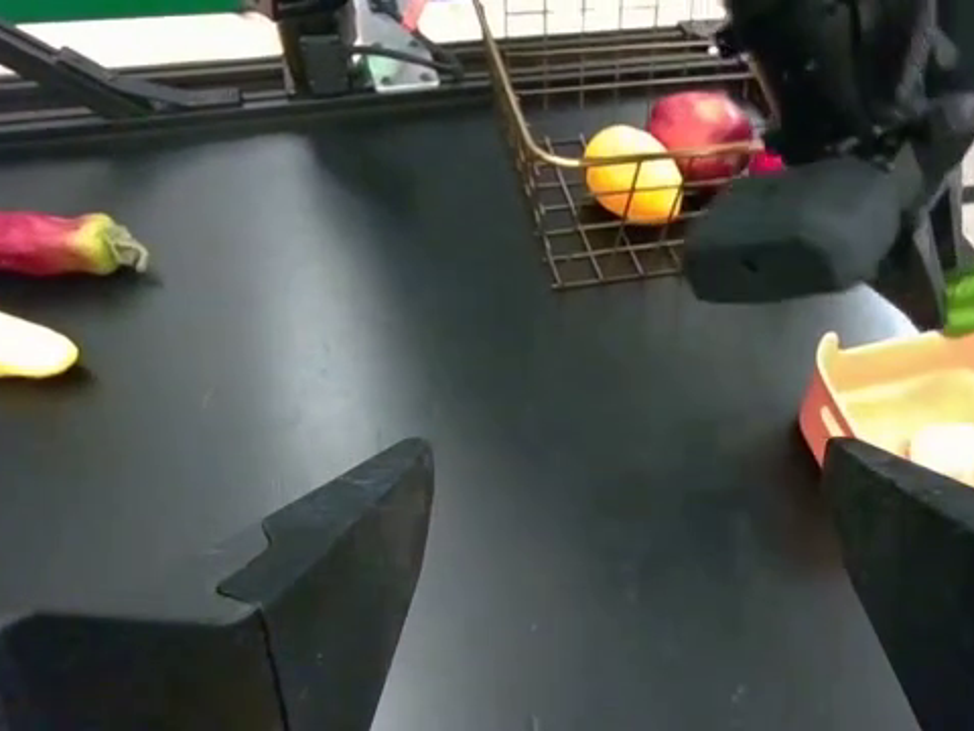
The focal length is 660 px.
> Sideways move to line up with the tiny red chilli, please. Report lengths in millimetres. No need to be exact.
left 324
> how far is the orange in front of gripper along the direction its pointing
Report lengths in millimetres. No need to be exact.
350
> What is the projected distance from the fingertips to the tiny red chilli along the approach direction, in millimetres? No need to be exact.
278
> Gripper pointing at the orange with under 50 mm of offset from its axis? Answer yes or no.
yes
